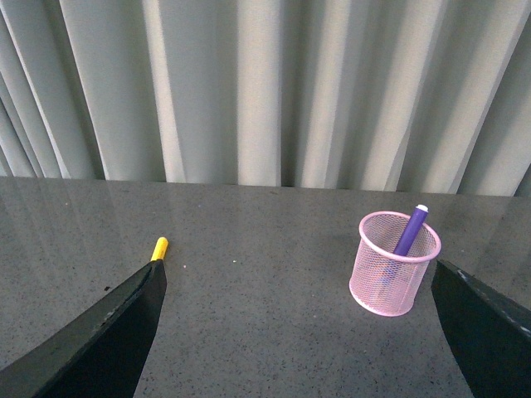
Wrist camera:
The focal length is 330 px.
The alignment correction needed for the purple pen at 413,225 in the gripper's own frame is 166 mm to the right and 147 mm down.
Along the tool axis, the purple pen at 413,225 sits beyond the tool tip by 245 mm.
